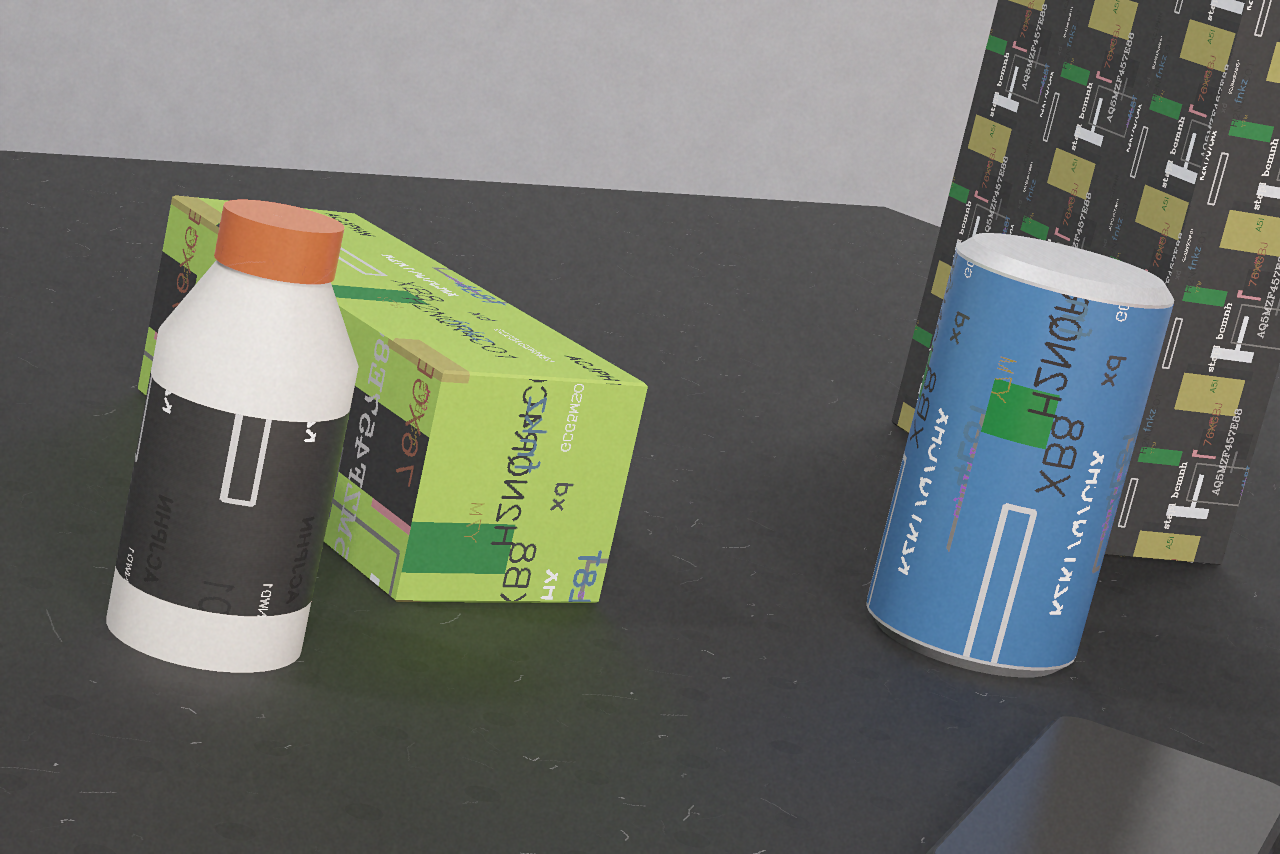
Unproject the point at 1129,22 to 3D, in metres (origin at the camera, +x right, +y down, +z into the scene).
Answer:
(0.177, -0.147, 0.963)

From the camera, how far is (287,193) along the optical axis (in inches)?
50.18

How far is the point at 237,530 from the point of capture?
0.647 m

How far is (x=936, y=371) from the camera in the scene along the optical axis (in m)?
0.788

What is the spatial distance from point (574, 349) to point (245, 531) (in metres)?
0.160

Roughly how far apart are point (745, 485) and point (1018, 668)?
0.577 feet

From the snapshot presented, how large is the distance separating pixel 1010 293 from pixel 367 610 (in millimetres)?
205

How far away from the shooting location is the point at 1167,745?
76.4cm

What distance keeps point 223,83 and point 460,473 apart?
317.1 centimetres

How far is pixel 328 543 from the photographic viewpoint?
2.521ft

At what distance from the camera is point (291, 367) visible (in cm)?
64.0

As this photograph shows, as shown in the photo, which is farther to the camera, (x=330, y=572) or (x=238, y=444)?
(x=330, y=572)

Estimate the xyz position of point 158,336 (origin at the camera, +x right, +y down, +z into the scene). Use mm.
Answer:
(-118, -22, 653)

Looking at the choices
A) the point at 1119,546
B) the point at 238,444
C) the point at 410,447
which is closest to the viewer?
the point at 238,444

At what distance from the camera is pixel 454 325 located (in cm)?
77.4

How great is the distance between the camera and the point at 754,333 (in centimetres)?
119.9

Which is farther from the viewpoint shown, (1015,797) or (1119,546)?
(1119,546)
